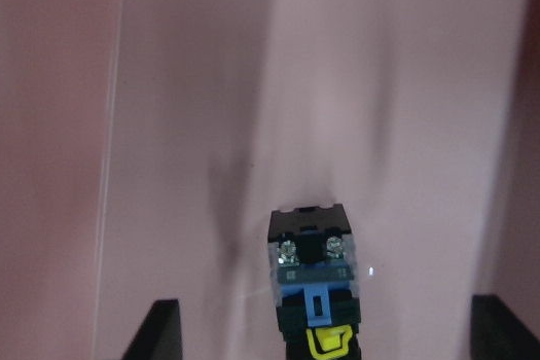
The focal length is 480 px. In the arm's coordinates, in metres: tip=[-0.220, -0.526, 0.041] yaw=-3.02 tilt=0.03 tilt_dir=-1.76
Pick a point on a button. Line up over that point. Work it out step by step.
Button: at (311, 284)
Where the gripper would land: (322, 306)
Gap right in the picture: about -0.003 m
Gap up in the picture: about 0.007 m
Picture right, in the arm's axes = (cos(yaw), sin(yaw)) = (cos(-3.02), sin(-3.02)) = (-0.993, -0.121)
Picture up, in the arm's axes = (-sin(yaw), cos(yaw)) = (0.121, -0.993)
Move = gap right * picture right + gap up * picture up = -0.003 * (-0.993, -0.121) + 0.007 * (0.121, -0.993) = (0.004, -0.007) m
Target = tip + move = (-0.220, -0.526) + (0.004, -0.007) = (-0.216, -0.533) m
Distance to move = sqrt(0.004^2 + (-0.007)^2) = 0.008 m
Already lined up (within 0.02 m)? 0.008 < 0.02, so yes
